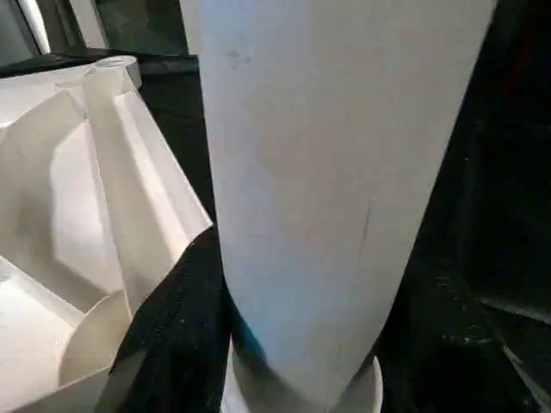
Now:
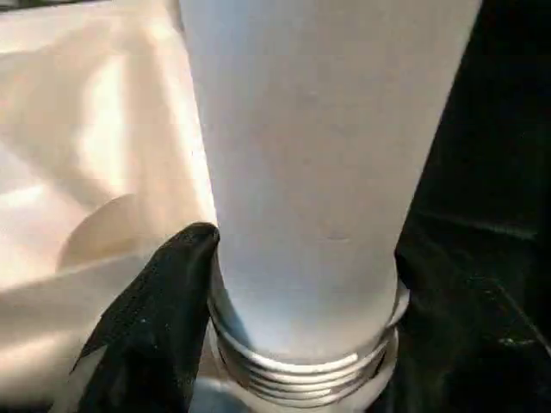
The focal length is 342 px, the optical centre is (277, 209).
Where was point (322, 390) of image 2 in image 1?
out of view
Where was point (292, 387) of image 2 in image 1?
out of view
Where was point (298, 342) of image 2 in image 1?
out of view
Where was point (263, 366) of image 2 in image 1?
out of view
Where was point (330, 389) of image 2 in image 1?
out of view
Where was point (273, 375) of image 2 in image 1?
out of view
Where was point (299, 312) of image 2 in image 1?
out of view
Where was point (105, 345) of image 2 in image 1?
on the gripper
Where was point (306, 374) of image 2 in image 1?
out of view
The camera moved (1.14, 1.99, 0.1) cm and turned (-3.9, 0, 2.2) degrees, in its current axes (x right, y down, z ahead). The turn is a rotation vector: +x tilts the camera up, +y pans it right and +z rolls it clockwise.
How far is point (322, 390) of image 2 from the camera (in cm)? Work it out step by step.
Match in image 1: out of view, so can't triangulate
Depth by eye ~ 7.5 cm
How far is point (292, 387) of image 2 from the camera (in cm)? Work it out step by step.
Match in image 1: out of view, so can't triangulate
Depth by eye ~ 7.5 cm
